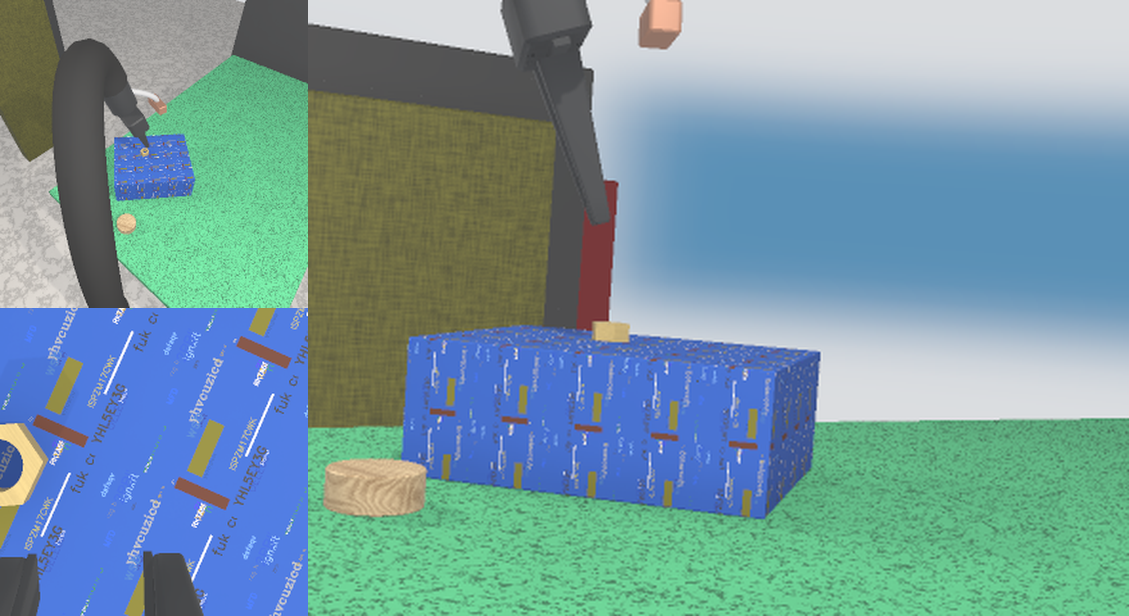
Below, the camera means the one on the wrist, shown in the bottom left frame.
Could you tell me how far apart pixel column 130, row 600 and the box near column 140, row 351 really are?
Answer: ~0.084 m
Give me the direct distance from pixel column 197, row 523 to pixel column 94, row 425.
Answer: ~0.048 m
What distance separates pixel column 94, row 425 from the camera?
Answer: ~0.219 m
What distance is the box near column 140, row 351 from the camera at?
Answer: ~0.218 m
